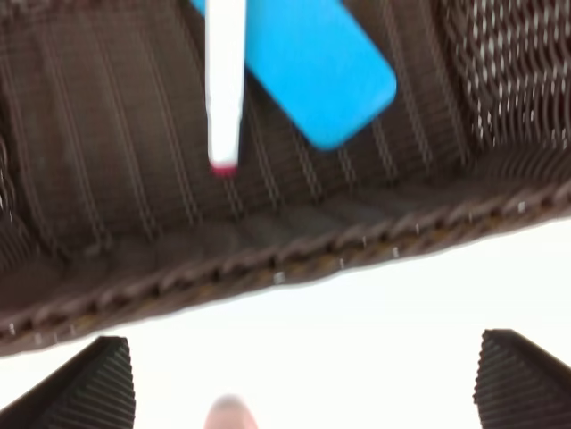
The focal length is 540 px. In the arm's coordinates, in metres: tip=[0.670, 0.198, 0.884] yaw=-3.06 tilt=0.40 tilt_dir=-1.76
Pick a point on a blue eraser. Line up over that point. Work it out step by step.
Blue eraser: pixel (308, 71)
Where the gripper would land: (261, 270)
Error right in the picture ≈ 0.021 m
Error up in the picture ≈ 0.095 m
Picture right, in the arm's axes = (cos(yaw), sin(yaw)) = (cos(-3.06), sin(-3.06)) = (-0.997, -0.082)
Picture up, in the arm's axes = (-sin(yaw), cos(yaw)) = (0.082, -0.997)
Move = error right × picture right + error up × picture up = 0.021 × (-0.997, -0.082) + 0.095 × (0.082, -0.997) = (-0.013, -0.096) m
Target = tip + move = (0.670, 0.198) + (-0.013, -0.096) = (0.657, 0.102) m
Length of the move = √((-0.013)² + (-0.096)²) = 0.097 m
Lined up already (within 0.02 m)? 0.097 ≥ 0.02, so no
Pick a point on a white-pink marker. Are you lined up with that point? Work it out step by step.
White-pink marker: pixel (224, 85)
Where the gripper would land: (261, 270)
Error right in the picture ≈ -0.018 m
Error up in the picture ≈ 0.087 m
Picture right, in the arm's axes = (cos(yaw), sin(yaw)) = (cos(-3.06), sin(-3.06)) = (-0.997, -0.082)
Picture up, in the arm's axes = (-sin(yaw), cos(yaw)) = (0.082, -0.997)
Move = error right × picture right + error up × picture up = -0.018 × (-0.997, -0.082) + 0.087 × (0.082, -0.997) = (0.025, -0.085) m
Target = tip + move = (0.670, 0.198) + (0.025, -0.085) = (0.695, 0.113) m
Length of the move = √(0.025² + (-0.085)²) = 0.089 m
Lined up (within 0.02 m)? 0.089 ≥ 0.02, so no
